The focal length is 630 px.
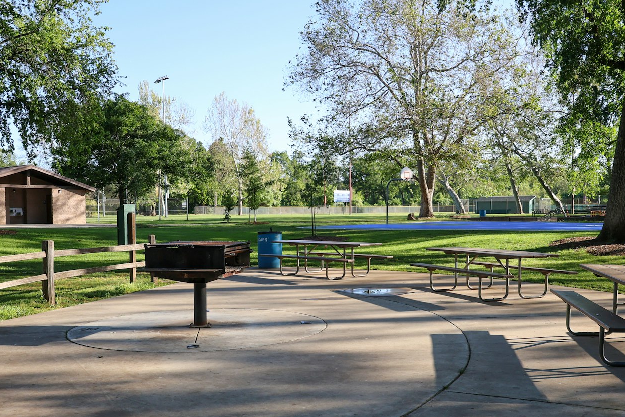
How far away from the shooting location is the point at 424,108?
35.9 meters

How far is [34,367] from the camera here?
20.2 feet

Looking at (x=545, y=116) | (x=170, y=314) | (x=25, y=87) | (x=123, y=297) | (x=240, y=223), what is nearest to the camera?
(x=170, y=314)

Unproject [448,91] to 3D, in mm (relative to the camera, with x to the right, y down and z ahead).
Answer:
(8027, -6843, 37317)

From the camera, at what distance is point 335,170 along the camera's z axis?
39581 millimetres

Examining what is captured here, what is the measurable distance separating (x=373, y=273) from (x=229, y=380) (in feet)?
31.9

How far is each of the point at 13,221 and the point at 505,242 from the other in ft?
120

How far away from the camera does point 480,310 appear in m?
9.26

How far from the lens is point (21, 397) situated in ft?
16.9

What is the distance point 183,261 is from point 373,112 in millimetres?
32185

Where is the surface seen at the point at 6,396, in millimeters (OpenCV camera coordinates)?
(-2500, 1538, 5199)

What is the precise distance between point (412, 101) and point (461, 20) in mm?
5266

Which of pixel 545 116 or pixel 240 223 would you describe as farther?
pixel 240 223

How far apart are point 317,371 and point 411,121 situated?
104 feet

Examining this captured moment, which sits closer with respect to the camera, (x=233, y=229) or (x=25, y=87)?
(x=25, y=87)

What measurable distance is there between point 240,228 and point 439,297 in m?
28.7

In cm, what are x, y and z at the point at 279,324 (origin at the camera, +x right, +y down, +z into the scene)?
(-43, 152, 820)

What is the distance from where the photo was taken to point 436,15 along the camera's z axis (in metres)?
38.0

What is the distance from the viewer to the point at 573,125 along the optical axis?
23027 mm

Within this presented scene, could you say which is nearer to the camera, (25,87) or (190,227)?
(25,87)

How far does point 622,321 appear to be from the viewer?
5539 millimetres

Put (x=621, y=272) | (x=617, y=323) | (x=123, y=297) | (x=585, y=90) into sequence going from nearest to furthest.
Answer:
(x=617, y=323), (x=621, y=272), (x=123, y=297), (x=585, y=90)

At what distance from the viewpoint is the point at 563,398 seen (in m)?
4.86
